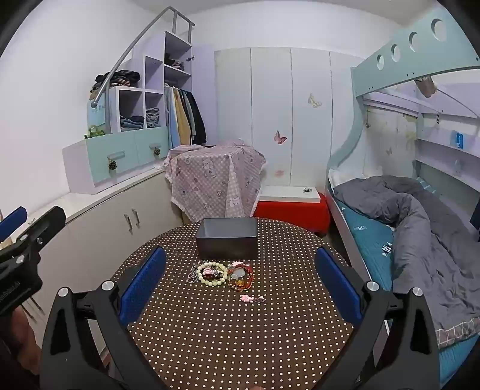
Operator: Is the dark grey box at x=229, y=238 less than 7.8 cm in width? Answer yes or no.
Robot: No.
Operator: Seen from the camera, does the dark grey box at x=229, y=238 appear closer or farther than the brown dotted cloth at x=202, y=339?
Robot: Farther.
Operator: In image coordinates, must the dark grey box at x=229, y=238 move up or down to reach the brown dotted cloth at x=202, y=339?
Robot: Down.
